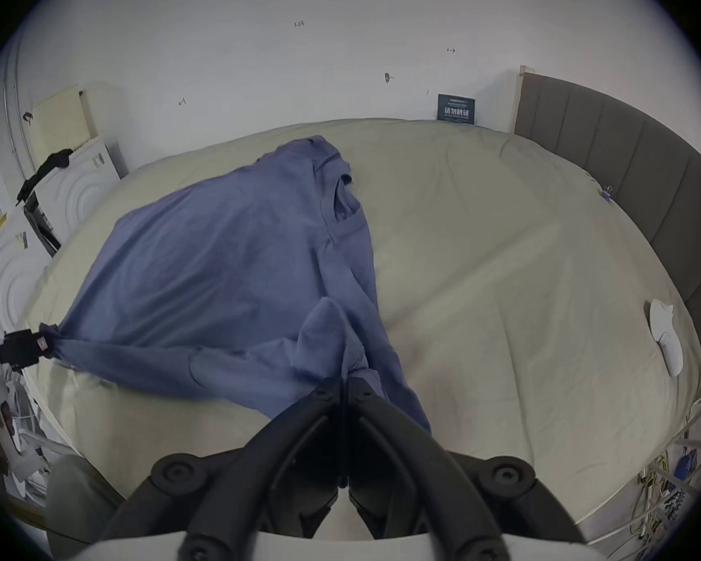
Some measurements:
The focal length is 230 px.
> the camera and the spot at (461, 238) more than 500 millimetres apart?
No.
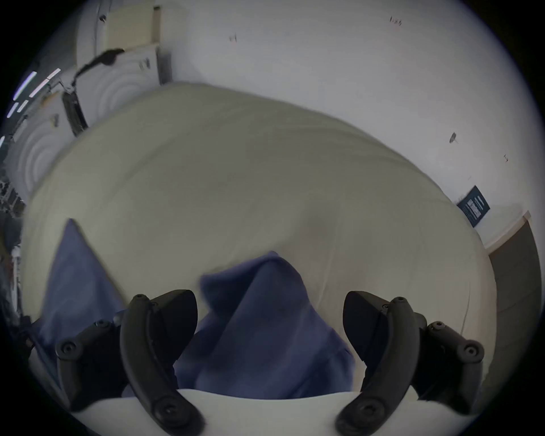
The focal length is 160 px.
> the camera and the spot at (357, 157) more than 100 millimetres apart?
Yes.
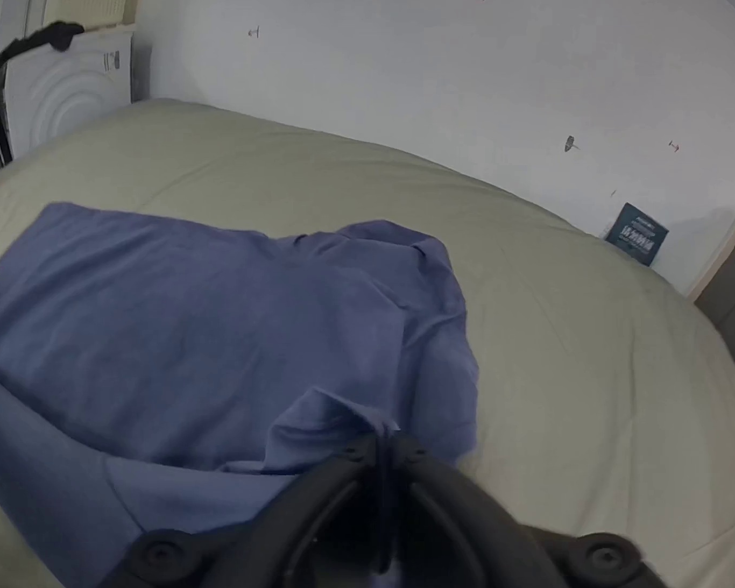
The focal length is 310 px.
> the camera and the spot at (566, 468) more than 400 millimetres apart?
No.
